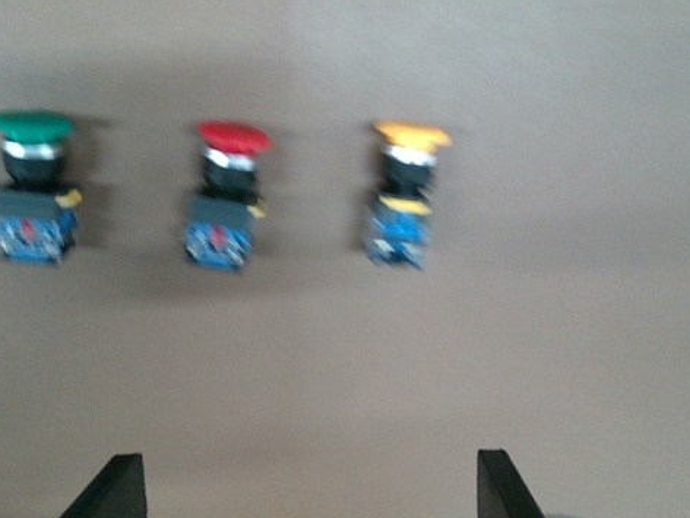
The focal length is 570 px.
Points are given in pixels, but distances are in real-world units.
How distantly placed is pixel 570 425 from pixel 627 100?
228mm

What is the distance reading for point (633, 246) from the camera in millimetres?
367

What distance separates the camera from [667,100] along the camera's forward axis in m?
0.338

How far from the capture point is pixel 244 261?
0.347 meters

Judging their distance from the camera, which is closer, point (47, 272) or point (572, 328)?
point (47, 272)

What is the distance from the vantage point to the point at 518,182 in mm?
346

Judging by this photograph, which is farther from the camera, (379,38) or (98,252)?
(98,252)

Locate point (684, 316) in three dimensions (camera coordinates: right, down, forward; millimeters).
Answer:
(236, 40, 388)

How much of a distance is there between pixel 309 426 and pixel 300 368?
0.046m

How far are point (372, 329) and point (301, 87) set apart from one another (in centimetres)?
15.8

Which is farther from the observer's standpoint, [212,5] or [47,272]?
[47,272]

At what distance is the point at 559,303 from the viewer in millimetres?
376

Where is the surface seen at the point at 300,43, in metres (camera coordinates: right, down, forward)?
(-0.024, -0.118, 0.309)

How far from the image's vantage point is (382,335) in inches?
14.65

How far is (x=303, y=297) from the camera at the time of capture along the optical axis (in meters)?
0.358

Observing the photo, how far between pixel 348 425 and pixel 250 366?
8.1cm

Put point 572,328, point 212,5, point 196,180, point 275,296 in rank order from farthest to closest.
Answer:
point 572,328
point 275,296
point 196,180
point 212,5

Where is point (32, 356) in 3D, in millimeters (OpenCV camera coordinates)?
(-197, 61, 355)

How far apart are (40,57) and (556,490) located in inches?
17.68

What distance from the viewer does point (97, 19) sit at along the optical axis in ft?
0.975

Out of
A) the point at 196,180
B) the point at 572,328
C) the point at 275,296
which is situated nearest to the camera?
the point at 196,180

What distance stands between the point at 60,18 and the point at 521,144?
0.871 feet

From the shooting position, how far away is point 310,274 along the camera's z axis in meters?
0.354
